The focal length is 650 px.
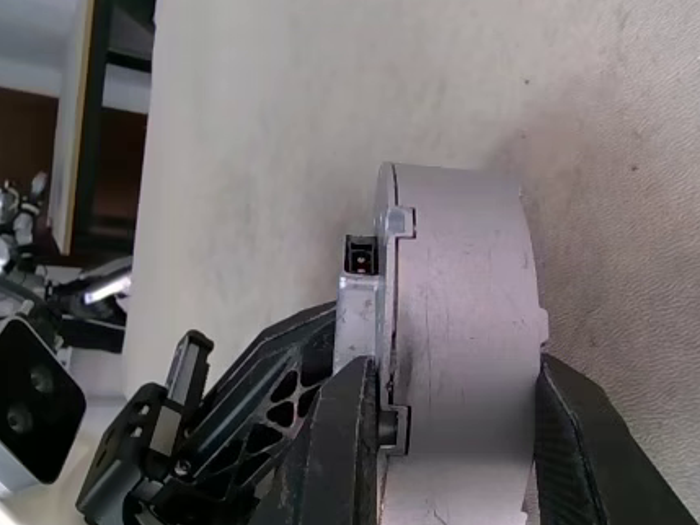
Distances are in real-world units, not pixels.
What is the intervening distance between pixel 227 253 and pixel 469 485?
309mm

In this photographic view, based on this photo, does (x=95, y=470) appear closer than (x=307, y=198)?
Yes

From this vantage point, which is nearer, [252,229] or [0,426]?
[0,426]

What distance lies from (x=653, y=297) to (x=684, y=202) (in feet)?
0.06

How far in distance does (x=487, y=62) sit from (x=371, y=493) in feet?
0.47

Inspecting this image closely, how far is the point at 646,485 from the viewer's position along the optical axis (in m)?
0.07

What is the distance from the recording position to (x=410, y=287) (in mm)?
97

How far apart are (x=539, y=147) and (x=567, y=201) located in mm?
20

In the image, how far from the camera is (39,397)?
183 mm

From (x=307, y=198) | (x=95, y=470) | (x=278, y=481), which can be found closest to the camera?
(x=278, y=481)

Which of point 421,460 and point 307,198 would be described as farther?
point 307,198

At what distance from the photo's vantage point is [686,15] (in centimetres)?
12.3

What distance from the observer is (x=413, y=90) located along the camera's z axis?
22.0 centimetres

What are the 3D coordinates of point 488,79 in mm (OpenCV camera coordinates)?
(40, -52, 184)

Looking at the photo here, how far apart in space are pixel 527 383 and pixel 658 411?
4.1 centimetres

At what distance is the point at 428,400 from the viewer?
0.307ft

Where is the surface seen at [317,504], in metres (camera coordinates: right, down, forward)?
(-0.003, 0.026, 0.068)

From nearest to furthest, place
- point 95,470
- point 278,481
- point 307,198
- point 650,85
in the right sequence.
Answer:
point 278,481 → point 650,85 → point 95,470 → point 307,198

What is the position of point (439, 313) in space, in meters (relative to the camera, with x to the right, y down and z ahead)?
(0.013, 0.008, 0.096)

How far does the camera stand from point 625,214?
131 mm

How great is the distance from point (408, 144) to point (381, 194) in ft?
0.35

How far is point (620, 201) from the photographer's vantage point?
0.435ft

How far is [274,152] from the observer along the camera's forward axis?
1.085 feet
